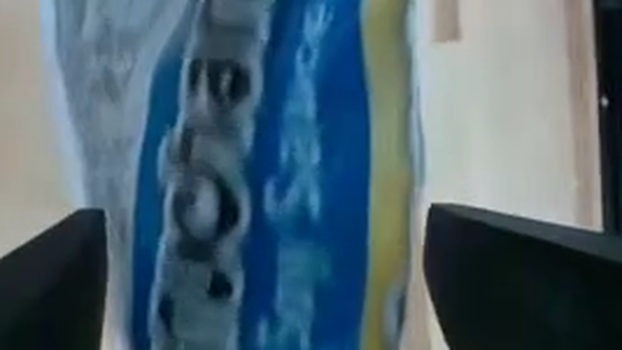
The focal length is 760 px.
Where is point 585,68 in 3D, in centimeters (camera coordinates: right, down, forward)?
(13.2, -5.3, 38.8)

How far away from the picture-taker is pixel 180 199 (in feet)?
0.32

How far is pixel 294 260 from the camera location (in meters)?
0.10

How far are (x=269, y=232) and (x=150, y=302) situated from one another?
0.061 feet

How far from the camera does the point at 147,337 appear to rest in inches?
3.94

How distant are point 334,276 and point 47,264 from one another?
37 millimetres

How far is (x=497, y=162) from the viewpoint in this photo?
348mm

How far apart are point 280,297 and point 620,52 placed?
334 millimetres

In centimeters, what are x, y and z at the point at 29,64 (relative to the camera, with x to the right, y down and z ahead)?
(-8.2, -3.2, 20.9)

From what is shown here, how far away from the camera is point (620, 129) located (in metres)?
0.40

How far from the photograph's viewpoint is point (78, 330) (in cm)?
8.6

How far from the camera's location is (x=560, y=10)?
37.4cm

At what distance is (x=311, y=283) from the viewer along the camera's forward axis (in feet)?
0.33

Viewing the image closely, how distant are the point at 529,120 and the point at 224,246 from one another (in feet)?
0.95

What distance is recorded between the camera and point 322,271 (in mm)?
100

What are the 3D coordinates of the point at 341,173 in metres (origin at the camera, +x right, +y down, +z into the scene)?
(0.003, 0.000, 0.098)
